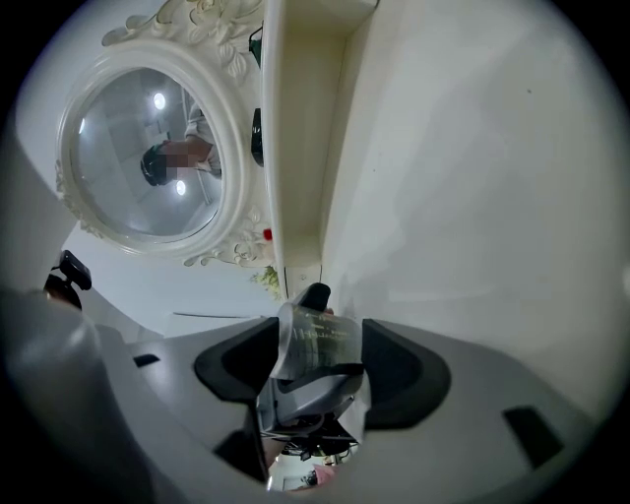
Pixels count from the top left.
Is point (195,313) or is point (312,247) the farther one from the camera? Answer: point (195,313)
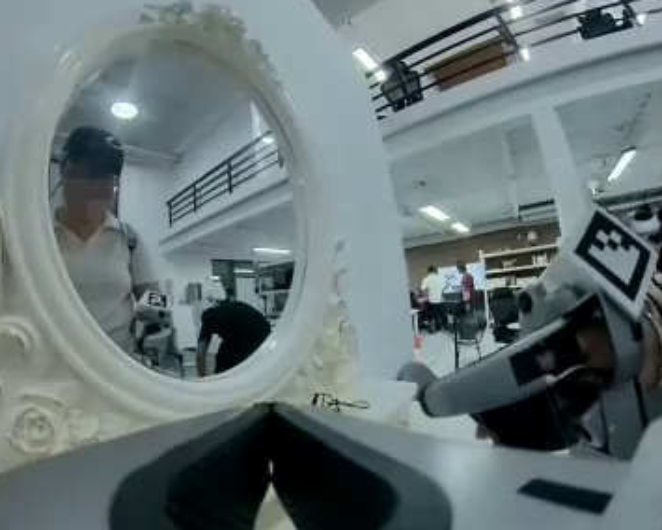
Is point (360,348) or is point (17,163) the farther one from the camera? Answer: point (360,348)
